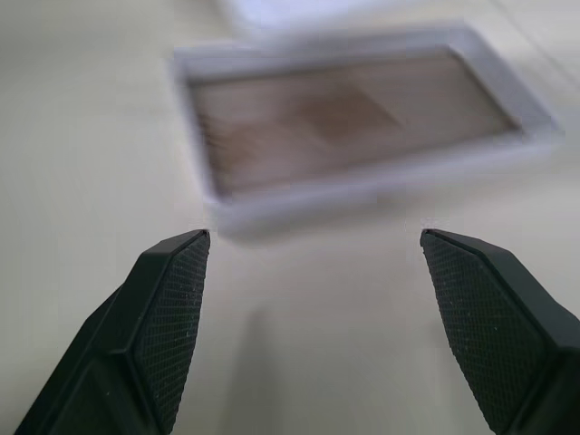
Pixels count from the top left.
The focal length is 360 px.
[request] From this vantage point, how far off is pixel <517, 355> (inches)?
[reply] Its depth is about 2.5 in.
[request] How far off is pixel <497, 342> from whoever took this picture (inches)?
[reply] It's 2.7 in away.
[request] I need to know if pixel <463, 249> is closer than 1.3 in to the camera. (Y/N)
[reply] N
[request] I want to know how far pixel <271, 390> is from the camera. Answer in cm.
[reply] It's 11.6 cm away.
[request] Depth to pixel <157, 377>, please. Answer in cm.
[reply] Pixel <157, 377> sits about 6.4 cm away.
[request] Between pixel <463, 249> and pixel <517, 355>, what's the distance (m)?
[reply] My estimate is 0.026 m.
